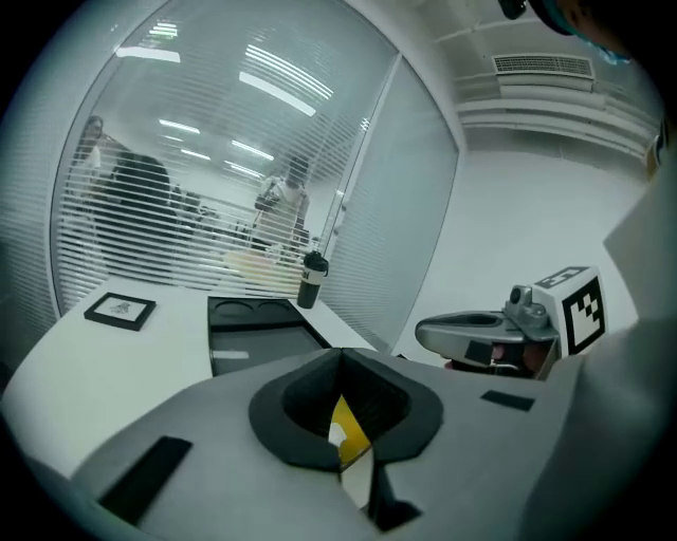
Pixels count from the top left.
- estimated depth of the spot at pixel [368, 315]: 39 inches
- the spot at pixel [212, 229] depth from viewpoint: 16 inches
- depth of the spot at pixel [481, 246]: 42 inches
